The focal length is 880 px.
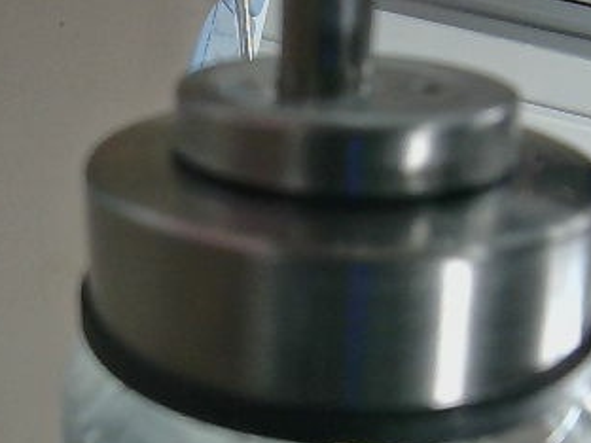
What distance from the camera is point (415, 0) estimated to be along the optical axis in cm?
56.0

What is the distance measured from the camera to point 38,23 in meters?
0.386

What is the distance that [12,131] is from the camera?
388 mm

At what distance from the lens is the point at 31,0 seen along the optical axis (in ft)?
1.229

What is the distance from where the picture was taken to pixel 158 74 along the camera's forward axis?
1.855ft

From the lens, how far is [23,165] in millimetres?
407

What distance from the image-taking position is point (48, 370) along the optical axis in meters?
0.510

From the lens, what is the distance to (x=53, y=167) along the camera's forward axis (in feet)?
1.450

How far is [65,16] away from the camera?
0.409 metres
